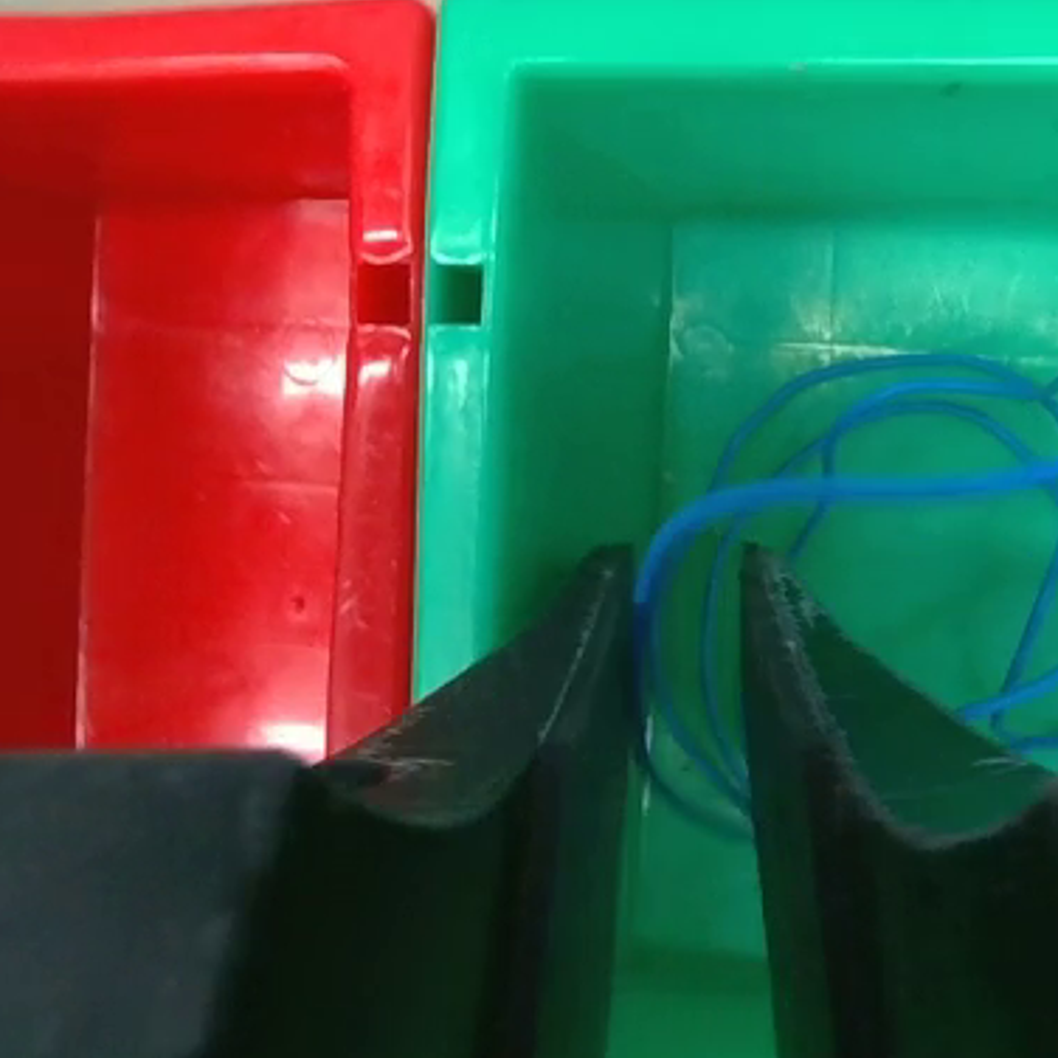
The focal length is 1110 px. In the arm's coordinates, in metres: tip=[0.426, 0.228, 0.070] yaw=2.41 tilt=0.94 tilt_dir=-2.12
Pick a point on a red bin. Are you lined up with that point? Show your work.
Red bin: pixel (94, 260)
Spot straight below the gripper: (751, 553)
Gap right in the picture ≈ -0.134 m
Gap up in the picture ≈ 0.057 m
Picture right, in the arm's axes = (cos(yaw), sin(yaw)) = (cos(2.41), sin(2.41)) = (-0.744, 0.668)
Picture up, in the arm's axes = (-sin(yaw), cos(yaw)) = (-0.668, -0.744)
Move = gap right × picture right + gap up × picture up = -0.134 × (-0.744, 0.668) + 0.057 × (-0.668, -0.744) = (0.062, -0.132) m
New position = tip + move = (0.426, 0.228) + (0.062, -0.132) = (0.488, 0.096) m
Length of the move = √(0.062² + (-0.132)²) = 0.146 m
Lined up (within 0.02 m)? 0.146 ≥ 0.02, so no
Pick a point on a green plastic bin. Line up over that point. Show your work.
Green plastic bin: pixel (707, 195)
Spot straight below the gripper: (751, 553)
Gap right in the picture ≈ -0.001 m
Gap up in the picture ≈ 0.057 m
Picture right, in the arm's axes = (cos(yaw), sin(yaw)) = (cos(2.41), sin(2.41)) = (-0.744, 0.668)
Picture up, in the arm's axes = (-sin(yaw), cos(yaw)) = (-0.668, -0.744)
Move = gap right × picture right + gap up × picture up = -0.001 × (-0.744, 0.668) + 0.057 × (-0.668, -0.744) = (-0.037, -0.043) m
New position = tip + move = (0.426, 0.228) + (-0.037, -0.043) = (0.389, 0.185) m
Length of the move = √((-0.037)² + (-0.043)²) = 0.057 m
Lined up to begin with (within 0.02 m)? 0.057 ≥ 0.02, so no
